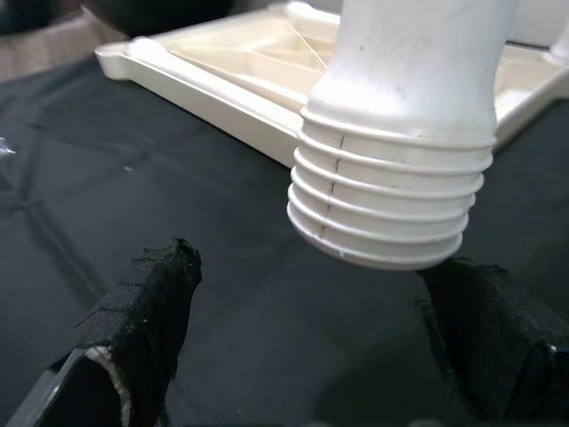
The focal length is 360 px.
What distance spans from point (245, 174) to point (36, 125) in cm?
26.2

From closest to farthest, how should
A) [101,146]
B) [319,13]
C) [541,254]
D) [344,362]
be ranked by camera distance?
[344,362] < [541,254] < [101,146] < [319,13]

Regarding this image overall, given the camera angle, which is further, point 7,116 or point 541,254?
point 7,116

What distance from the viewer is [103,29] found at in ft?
2.62

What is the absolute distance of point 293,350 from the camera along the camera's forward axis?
0.624 ft

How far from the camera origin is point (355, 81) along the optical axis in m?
0.08

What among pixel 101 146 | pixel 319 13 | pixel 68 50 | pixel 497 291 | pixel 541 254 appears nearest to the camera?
pixel 497 291

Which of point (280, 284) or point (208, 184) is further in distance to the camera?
point (208, 184)

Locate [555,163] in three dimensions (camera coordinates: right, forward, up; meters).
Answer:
(0.219, 0.294, 0.042)

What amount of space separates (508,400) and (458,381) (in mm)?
15

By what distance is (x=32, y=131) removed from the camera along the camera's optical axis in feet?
1.26

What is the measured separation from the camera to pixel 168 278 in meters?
0.08

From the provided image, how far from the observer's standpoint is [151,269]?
7.9 cm

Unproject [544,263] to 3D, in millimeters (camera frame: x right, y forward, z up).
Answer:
(158, 222, -30)

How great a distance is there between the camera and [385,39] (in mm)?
79

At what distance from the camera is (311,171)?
89mm

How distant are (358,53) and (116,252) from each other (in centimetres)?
22.1

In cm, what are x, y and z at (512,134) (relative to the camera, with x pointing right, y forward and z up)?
(20.2, 32.4, 7.2)

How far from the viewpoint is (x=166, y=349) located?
0.254 ft

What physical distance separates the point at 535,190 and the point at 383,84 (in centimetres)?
25.4

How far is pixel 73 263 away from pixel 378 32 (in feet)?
0.79

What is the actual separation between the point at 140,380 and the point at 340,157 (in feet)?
0.20

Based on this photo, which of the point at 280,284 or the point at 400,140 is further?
the point at 280,284
